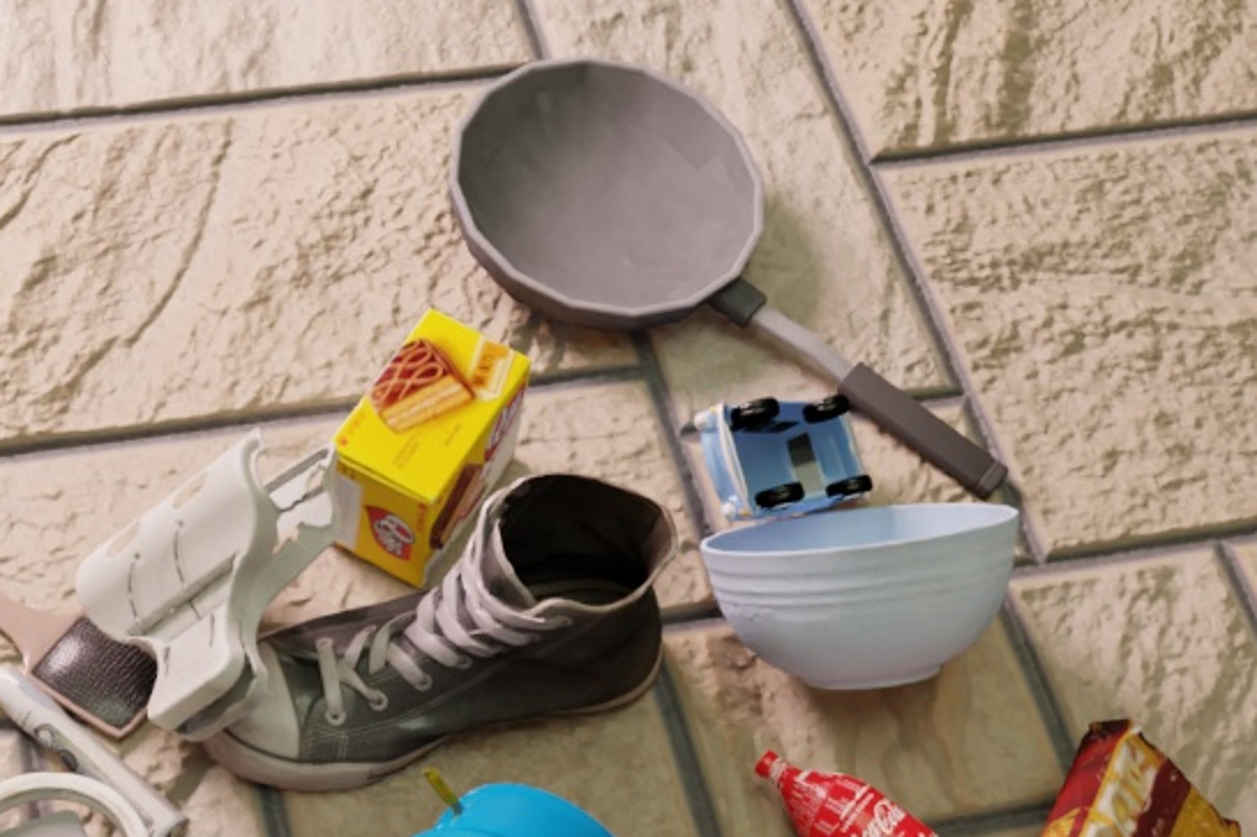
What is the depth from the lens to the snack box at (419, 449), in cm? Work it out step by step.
Edge pixels: (490, 336), (355, 557)
Physical size across the view ≈ 13.0 cm
Apparent size = √((490 - 355)² + (557 - 336)²) = 259 px
Focal length ≈ 2120 px
Distance from the camera = focal length · physical size / apparent size = 2120 · 13.0 / 259 = 106.4 cm
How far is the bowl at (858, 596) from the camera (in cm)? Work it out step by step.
Edge pixels: (710, 584), (1016, 552)
Physical size across the view ≈ 14.9 cm
Apparent size = √((1016 - 710)² + (584 - 552)²) = 308 px
Distance from the camera = focal length · physical size / apparent size = 2120 · 14.9 / 308 = 102.6 cm
